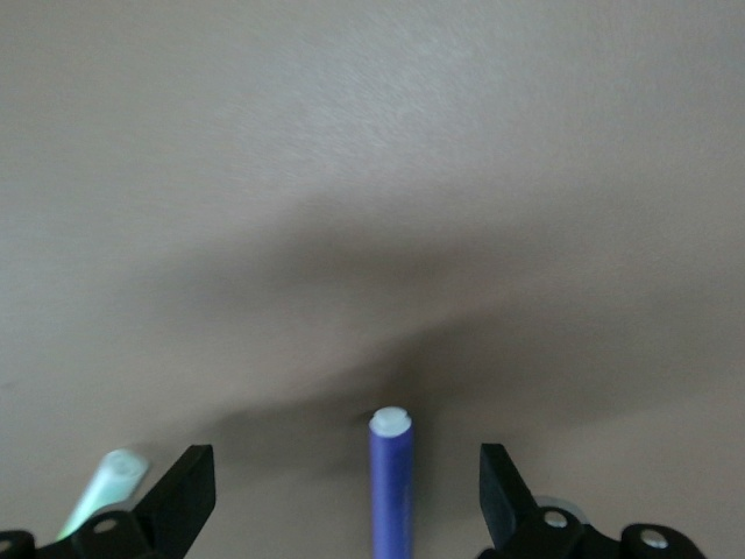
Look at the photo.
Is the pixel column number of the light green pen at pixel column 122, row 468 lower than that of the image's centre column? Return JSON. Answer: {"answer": "yes"}
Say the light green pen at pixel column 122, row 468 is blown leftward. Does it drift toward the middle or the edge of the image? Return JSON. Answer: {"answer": "the edge"}
